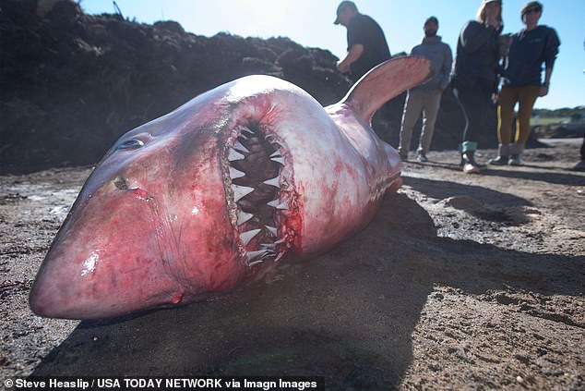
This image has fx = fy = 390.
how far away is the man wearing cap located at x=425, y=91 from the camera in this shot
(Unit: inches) 189.0 inches
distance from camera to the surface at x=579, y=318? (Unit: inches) 51.4 inches
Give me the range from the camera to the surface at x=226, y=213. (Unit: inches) 46.7 inches
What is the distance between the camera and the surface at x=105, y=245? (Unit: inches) 41.7 inches
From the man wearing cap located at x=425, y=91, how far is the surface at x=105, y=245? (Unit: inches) 178.8 inches
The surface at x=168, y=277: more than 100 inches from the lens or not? no
